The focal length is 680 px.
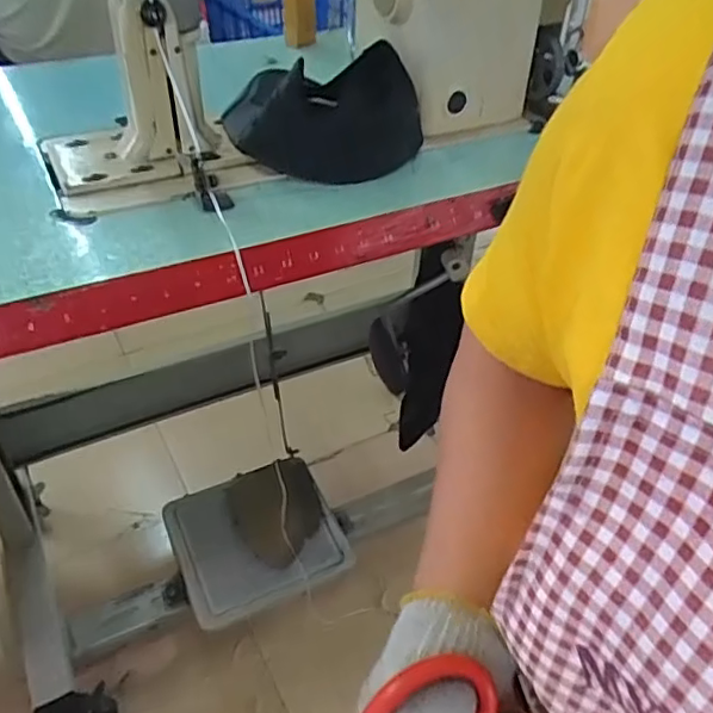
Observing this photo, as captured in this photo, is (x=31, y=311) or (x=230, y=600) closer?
(x=31, y=311)

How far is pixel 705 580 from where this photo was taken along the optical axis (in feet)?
0.640

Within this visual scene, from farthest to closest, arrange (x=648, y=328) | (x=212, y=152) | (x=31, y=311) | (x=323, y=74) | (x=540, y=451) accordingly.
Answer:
(x=323, y=74)
(x=212, y=152)
(x=31, y=311)
(x=540, y=451)
(x=648, y=328)

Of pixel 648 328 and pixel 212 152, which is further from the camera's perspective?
pixel 212 152

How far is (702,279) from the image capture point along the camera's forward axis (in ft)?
0.623

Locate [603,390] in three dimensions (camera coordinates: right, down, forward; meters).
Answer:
(0.076, 0.010, 0.209)

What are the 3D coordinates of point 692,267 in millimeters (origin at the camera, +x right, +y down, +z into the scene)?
(95, -25, 191)

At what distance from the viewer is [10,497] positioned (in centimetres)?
100.4

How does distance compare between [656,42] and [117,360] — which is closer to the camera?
[656,42]

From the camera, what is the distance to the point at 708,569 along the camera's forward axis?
19.5 centimetres

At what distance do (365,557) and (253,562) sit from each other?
19.4cm

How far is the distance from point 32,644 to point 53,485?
371mm

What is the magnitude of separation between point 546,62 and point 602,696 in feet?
2.279

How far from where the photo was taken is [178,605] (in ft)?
3.476

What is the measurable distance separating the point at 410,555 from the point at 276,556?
236 millimetres

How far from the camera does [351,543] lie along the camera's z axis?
3.738 feet

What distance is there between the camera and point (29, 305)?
49.9 centimetres

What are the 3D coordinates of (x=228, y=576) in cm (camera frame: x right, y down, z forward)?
(-19.3, 33.2, 103.0)

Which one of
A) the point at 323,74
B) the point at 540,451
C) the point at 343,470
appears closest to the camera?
the point at 540,451

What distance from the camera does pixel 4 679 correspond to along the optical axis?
101.4cm

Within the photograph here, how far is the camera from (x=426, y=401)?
92.9 centimetres

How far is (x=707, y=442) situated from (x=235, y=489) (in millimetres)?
994

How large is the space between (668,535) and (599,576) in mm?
29
